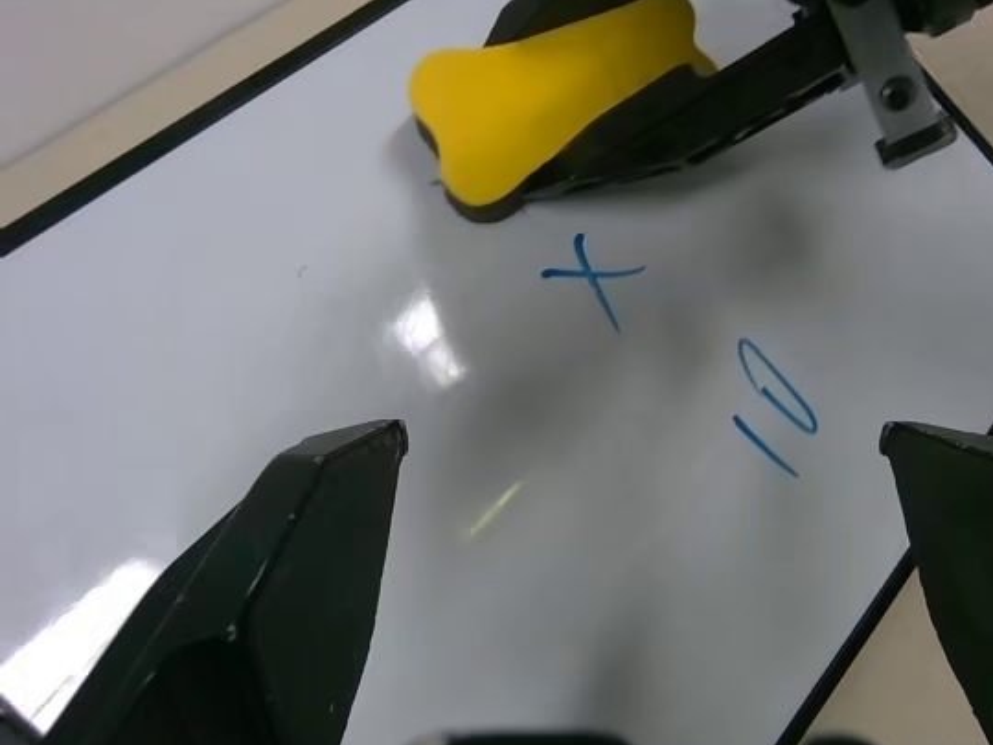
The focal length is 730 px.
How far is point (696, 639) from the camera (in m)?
0.172
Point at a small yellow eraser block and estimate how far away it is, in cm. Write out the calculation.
Pixel: (501, 109)
Endpoints: (433, 140), (692, 35)
Size in pixels = √((692 - 433)² + (140 - 35)²) = 279 px
Actual size ≈ 6.6 cm
Distance from the camera = focal length · actual size / size in pixels = 730 · 6.6 / 279 = 17.3 cm
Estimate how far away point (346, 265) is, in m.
0.170
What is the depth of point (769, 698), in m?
0.174
